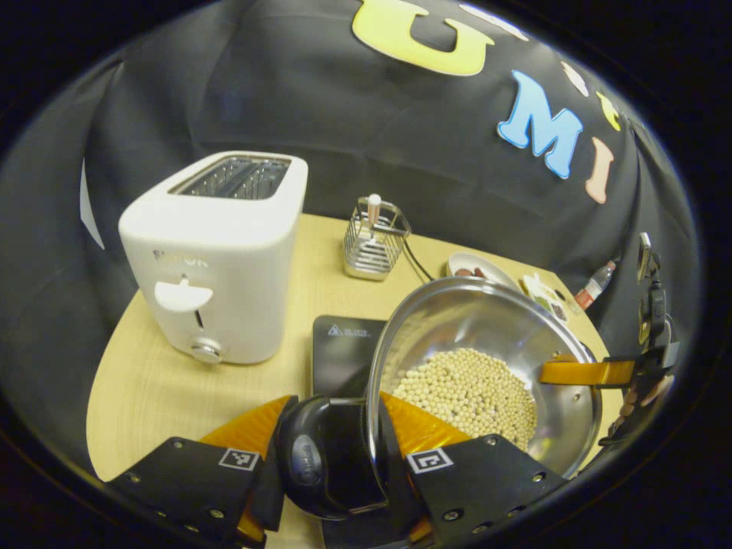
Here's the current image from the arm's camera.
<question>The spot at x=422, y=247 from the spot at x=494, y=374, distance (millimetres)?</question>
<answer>405</answer>
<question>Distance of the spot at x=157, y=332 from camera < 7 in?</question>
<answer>no</answer>
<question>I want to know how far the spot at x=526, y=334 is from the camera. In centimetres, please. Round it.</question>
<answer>25</answer>
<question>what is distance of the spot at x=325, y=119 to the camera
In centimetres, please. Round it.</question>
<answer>40</answer>
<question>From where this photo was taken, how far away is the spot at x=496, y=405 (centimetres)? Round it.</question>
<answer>20</answer>
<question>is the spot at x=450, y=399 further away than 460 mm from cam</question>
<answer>no</answer>
